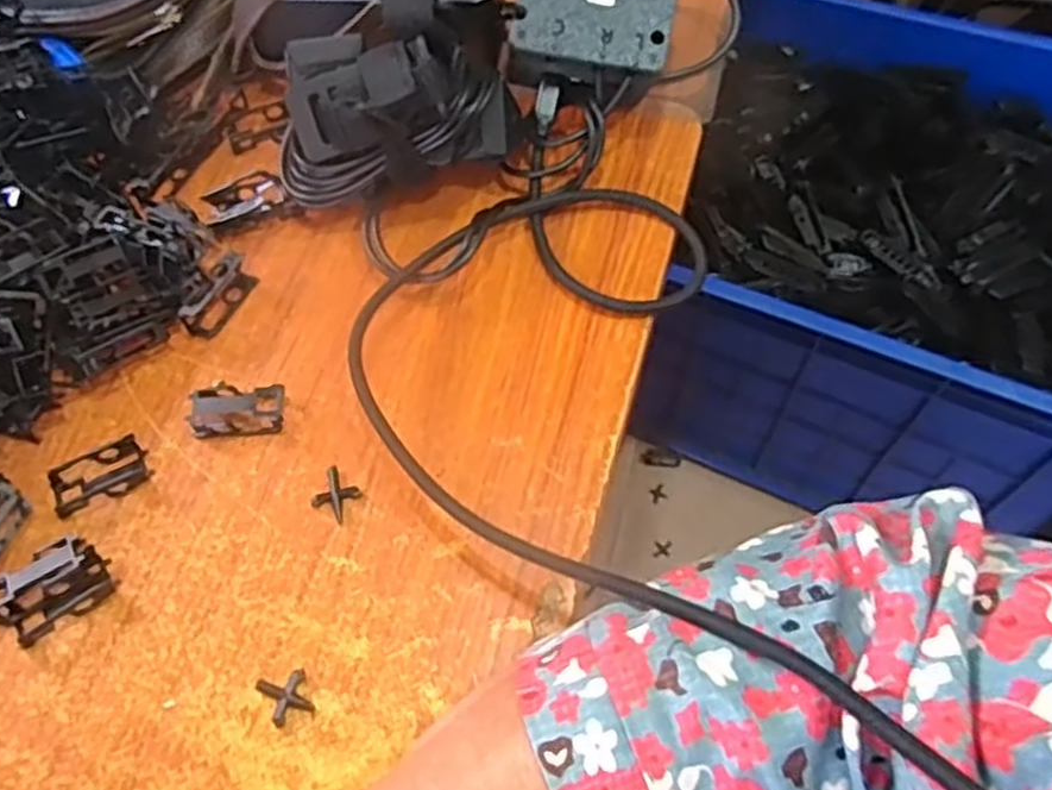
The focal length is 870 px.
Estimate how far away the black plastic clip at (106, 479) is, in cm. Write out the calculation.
Endpoints: (52, 494), (147, 453)
Physical size ~ 4.3 cm
Apparent size = sqrt((147 - 52)**2 + (494 - 453)**2) = 103 px
Depth = focal length * physical size / apparent size = 870 * 4.3 / 103 = 36.3 cm
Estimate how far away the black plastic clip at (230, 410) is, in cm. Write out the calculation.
Endpoints: (188, 412), (285, 406)
Physical size ~ 4.1 cm
Apparent size = sqrt((285 - 188)**2 + (412 - 406)**2) = 97 px
Depth = focal length * physical size / apparent size = 870 * 4.1 / 97 = 36.8 cm
